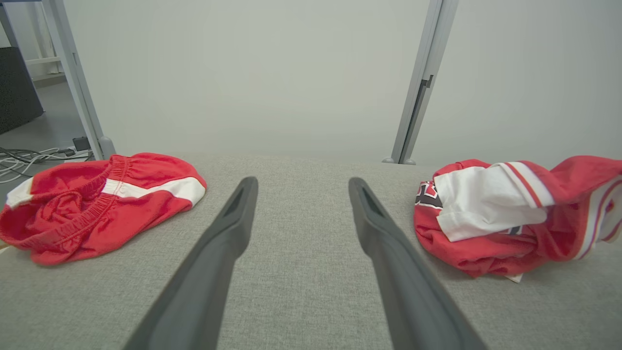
Depth estimate for the spot at (170,217), please. In m, please.
roughly 0.292 m
Please tell me the depth of the spot at (505,299) as seen from the camera. In m, please.
roughly 0.217 m
How far into the scene is the spot at (107,138), counting from the camera (m)?
roughly 0.803 m
How far into the scene is the spot at (220,59), counting from the camera (m)?
roughly 0.656 m
please estimate depth for the spot at (219,186)
In m, please.
roughly 0.357 m
camera to the spot at (490,135) distance pls
In m, please.
roughly 0.707 m
What's the z-distance of the spot at (212,302) from the camera (m)?
roughly 0.060 m
